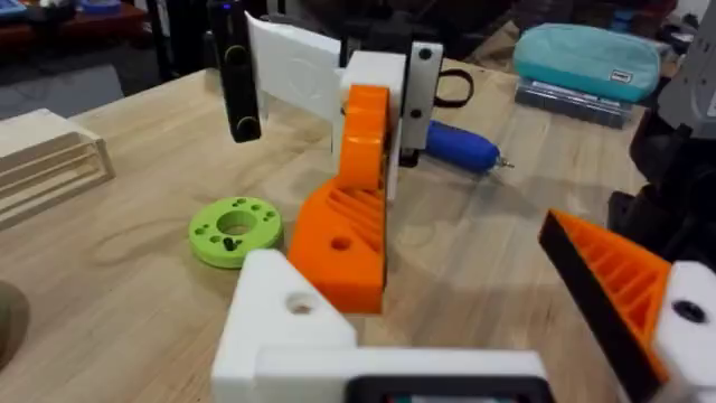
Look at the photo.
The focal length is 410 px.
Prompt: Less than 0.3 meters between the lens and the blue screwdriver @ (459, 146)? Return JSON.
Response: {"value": false}

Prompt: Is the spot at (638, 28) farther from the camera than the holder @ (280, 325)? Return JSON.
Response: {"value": true}

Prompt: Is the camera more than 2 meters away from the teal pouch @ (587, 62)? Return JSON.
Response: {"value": false}

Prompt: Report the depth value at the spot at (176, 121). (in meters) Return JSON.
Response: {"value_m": 0.593}

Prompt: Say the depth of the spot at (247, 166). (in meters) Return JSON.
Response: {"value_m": 0.516}

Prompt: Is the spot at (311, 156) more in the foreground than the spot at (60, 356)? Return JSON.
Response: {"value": false}

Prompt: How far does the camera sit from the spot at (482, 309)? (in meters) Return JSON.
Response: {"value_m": 0.367}

